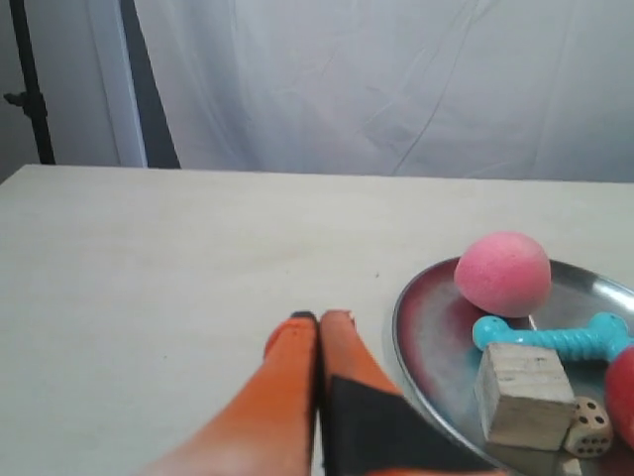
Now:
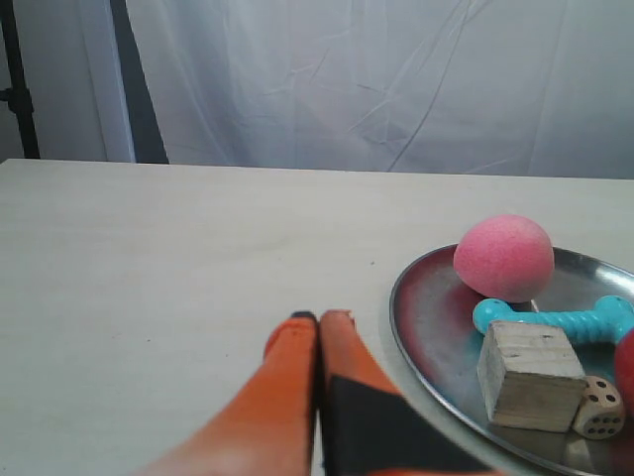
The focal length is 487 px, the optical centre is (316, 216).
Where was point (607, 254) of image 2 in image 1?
[607, 265]
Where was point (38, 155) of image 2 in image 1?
[51, 156]
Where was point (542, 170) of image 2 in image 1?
[547, 170]
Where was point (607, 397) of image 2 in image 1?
[596, 418]
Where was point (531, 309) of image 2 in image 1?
[528, 326]
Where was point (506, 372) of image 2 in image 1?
[501, 396]
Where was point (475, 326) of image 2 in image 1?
[474, 343]
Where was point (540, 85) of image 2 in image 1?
[546, 88]
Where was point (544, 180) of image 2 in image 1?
[547, 186]
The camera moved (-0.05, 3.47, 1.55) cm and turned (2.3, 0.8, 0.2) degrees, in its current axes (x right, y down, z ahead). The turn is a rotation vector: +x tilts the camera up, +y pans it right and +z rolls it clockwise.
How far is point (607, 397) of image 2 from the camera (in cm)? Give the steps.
Match in image 1: (596, 418)
Lens distortion: small
With the camera's turn undone = (596, 418) rotated by (-2.3, -0.8, -0.2) degrees = (593, 439)
Parallax in y = 439 - 397 = 42 px
Pixels from centre = 439 - 216 = 223 px
Depth = (focal length * move down - pixels from centre * move ahead) / parallax = (487 * 3.47 - 223 * 1.55) / 42 = (1689.89 - 345.65) / 42 = 1344.24 / 42 = 32.0 cm
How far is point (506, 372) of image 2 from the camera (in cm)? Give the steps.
Match in image 1: (501, 396)
Lens distortion: small
With the camera's turn undone = (501, 396) rotated by (-2.3, -0.8, -0.2) degrees = (497, 417)
Parallax in y = 417 - 372 = 45 px
Pixels from centre = 417 - 216 = 201 px
Depth = (focal length * move down - pixels from centre * move ahead) / parallax = (487 * 3.47 - 201 * 1.55) / 45 = (1689.89 - 311.55) / 45 = 1378.34 / 45 = 30.6 cm
